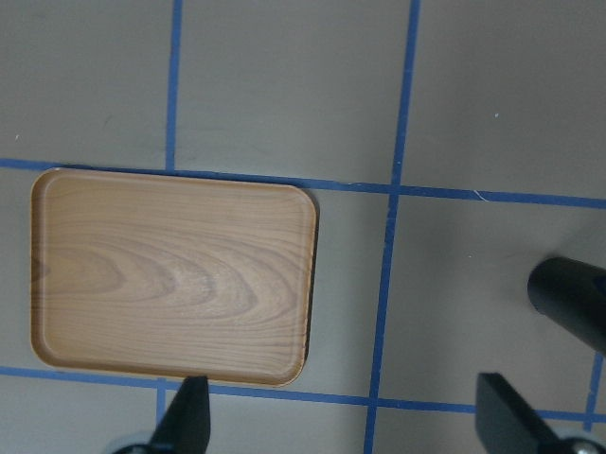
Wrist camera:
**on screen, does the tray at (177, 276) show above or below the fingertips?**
above

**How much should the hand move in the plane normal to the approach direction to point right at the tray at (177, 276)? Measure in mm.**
left 154 mm / down 30 mm

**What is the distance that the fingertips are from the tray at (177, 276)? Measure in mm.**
352 mm

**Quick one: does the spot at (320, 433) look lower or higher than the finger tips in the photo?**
lower

